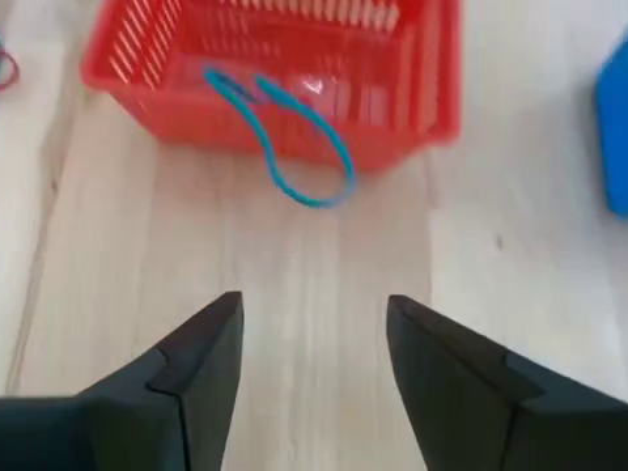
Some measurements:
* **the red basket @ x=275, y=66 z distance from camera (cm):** 23.1
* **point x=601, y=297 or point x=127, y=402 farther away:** point x=601, y=297
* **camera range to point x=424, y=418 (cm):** 8.7
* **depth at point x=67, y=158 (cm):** 20.0
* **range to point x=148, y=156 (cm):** 20.6
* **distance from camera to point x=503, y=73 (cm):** 25.2
